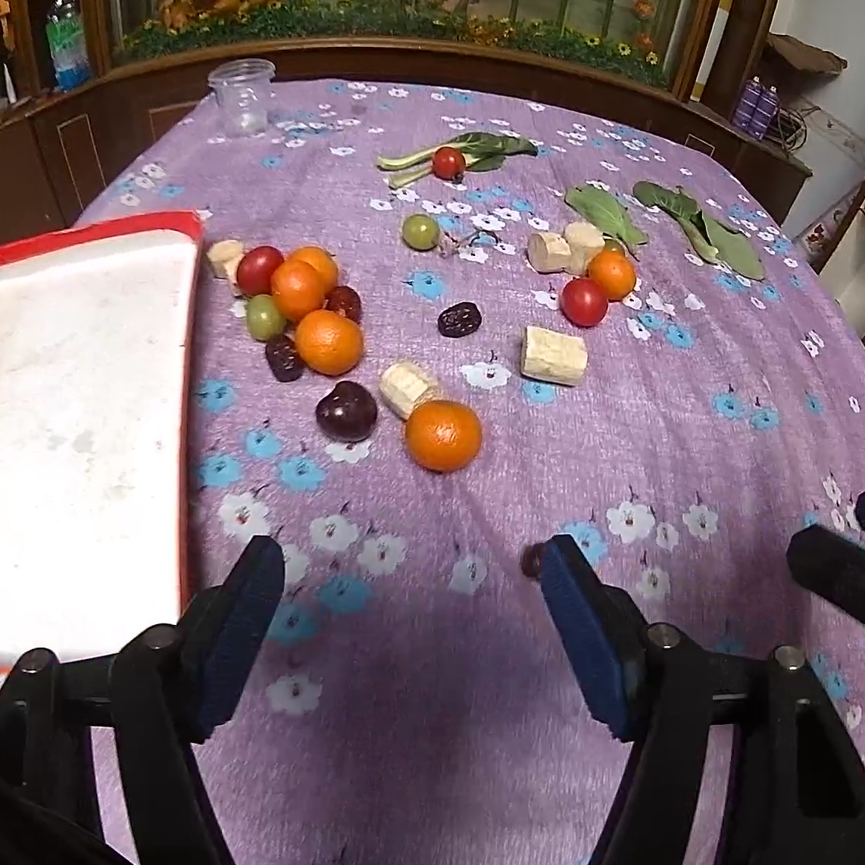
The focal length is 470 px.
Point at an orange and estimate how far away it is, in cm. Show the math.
Position in the image: (440, 429)
Edge pixels: (405, 436), (481, 436)
Size in pixels = 481 - 405 = 76 px
Actual size ≈ 3.4 cm
Distance = focal length × actual size / size in pixels = 470 × 3.4 / 76 = 21.0 cm
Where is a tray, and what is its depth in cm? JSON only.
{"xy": [32, 511], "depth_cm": 17.8}
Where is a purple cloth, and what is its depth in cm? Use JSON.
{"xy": [410, 747], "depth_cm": 15.1}
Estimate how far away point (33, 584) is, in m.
0.159
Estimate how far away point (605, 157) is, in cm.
50.9
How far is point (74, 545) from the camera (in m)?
0.175
